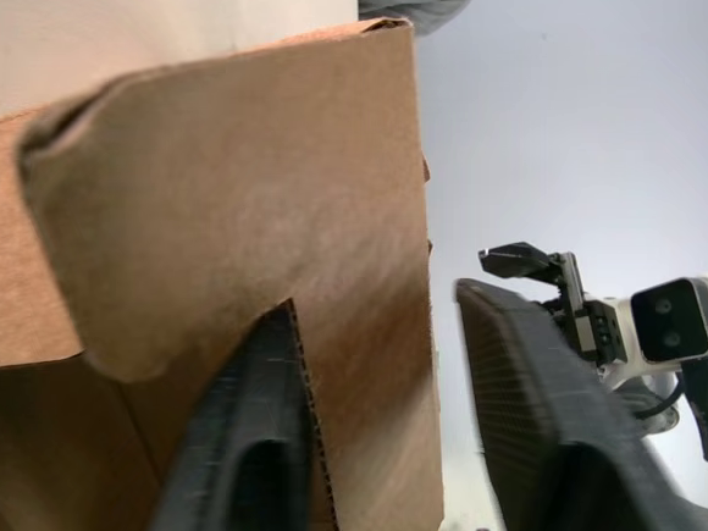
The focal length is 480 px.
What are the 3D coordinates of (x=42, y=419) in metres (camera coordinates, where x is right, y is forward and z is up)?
(-0.051, 0.077, -0.025)

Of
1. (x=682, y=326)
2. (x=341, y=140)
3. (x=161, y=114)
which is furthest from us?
(x=682, y=326)

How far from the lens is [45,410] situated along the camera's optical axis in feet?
0.248

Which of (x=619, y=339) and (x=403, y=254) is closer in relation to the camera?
(x=403, y=254)

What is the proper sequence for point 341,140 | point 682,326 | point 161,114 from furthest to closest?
point 682,326, point 341,140, point 161,114

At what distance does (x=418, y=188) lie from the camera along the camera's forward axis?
0.104 m

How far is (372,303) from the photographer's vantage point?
10.0 centimetres

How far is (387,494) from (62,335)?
78 millimetres

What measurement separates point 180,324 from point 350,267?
34mm

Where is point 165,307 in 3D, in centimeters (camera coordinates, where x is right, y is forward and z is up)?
(-2.6, 6.7, -0.6)

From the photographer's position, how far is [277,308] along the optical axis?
8.1 centimetres

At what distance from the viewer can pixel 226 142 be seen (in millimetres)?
68

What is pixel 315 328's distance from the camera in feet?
0.287

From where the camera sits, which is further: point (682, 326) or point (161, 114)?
point (682, 326)

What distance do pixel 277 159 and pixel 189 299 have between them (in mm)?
25

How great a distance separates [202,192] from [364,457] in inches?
2.53

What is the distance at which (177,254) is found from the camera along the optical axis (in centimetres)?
6.7

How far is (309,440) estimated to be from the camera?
0.081 metres

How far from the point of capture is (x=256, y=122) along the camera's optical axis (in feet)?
0.233

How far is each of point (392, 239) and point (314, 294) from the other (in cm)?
2.3

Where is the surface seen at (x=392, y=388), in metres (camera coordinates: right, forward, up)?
(0.008, 0.106, -0.027)

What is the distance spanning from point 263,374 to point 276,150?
3.4 cm
